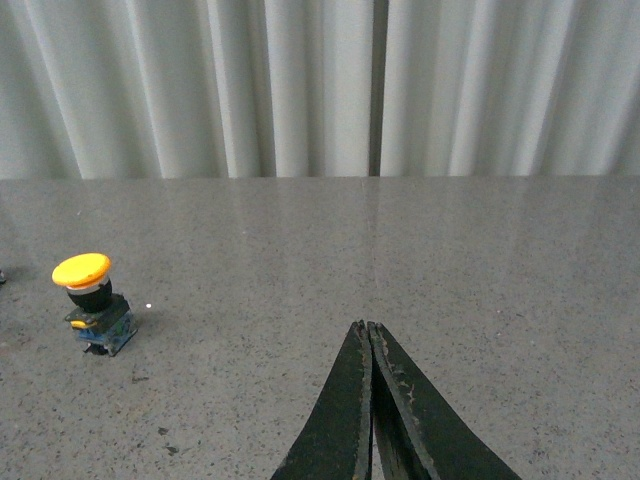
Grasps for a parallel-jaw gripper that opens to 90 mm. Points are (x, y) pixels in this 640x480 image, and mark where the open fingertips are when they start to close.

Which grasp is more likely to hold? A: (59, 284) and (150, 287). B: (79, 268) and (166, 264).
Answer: A

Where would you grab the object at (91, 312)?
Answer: [[49, 314], [133, 285]]

